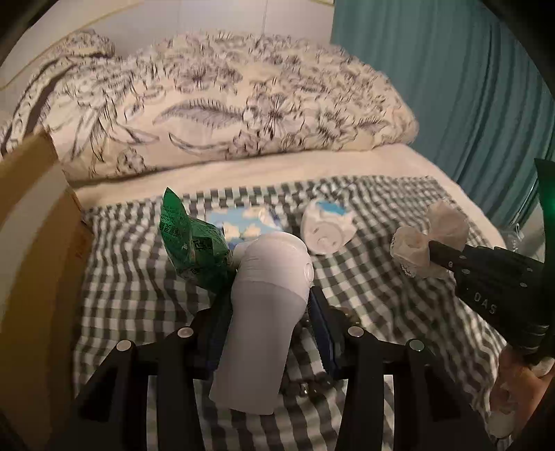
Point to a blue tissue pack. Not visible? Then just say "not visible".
243,222

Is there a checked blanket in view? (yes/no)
Yes.

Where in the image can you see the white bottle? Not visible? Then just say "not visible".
267,312

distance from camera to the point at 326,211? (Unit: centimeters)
Roughly 18.4 centimetres.

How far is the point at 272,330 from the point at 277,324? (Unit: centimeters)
Roughly 0.4 centimetres.

